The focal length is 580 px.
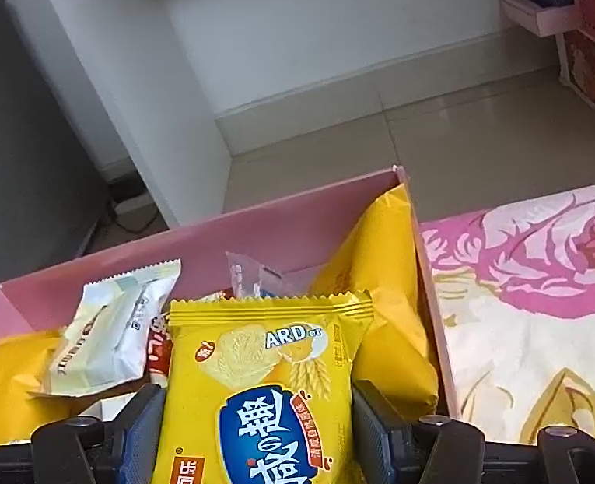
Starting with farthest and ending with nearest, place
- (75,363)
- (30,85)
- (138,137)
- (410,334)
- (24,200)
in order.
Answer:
(30,85) → (24,200) → (138,137) → (75,363) → (410,334)

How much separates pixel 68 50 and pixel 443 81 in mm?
738

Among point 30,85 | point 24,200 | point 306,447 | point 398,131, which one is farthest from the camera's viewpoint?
point 398,131

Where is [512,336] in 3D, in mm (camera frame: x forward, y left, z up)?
(229, -91, -39)

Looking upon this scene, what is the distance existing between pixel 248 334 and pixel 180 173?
0.764 meters

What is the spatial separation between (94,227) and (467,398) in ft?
3.148

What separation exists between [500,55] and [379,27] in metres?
0.250

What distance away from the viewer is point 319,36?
106.5cm

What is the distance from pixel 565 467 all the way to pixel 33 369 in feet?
0.817

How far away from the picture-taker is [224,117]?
1152 mm

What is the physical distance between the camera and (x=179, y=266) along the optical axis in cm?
28.9

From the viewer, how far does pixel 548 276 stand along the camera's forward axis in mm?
247

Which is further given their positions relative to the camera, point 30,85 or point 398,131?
point 398,131

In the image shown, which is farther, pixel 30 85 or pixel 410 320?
pixel 30 85

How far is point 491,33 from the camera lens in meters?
1.048

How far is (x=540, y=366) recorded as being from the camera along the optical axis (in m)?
0.213

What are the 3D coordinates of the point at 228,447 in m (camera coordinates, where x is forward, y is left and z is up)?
(0.119, 0.015, -0.044)

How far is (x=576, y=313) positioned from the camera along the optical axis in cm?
22.5

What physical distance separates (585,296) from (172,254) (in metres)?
0.206

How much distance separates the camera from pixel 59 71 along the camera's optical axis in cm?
102.6

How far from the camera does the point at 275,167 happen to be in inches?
43.49

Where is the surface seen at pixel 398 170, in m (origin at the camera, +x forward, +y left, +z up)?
(0.268, -0.047, 0.033)

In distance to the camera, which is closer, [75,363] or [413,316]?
[413,316]
